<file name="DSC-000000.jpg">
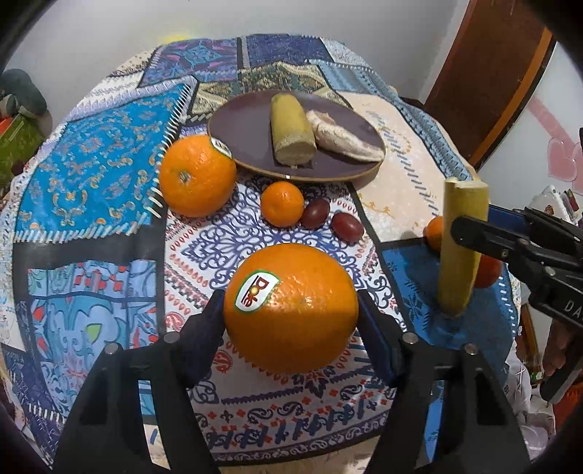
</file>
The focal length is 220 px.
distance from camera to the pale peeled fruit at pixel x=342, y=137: 19.6 centimetres
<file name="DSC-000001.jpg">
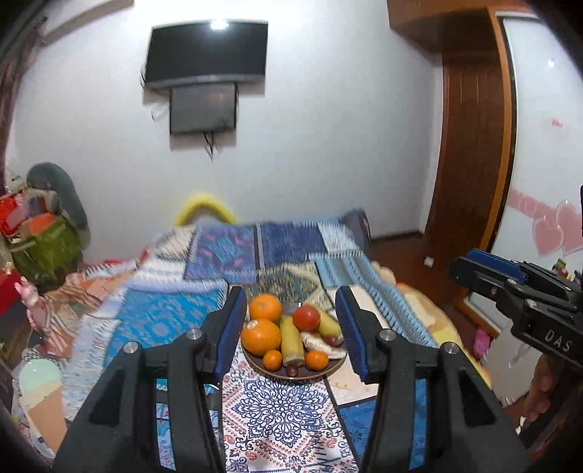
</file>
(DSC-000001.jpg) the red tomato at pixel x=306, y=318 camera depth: 37.0 centimetres
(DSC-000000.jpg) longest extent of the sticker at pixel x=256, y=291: 1.9 centimetres
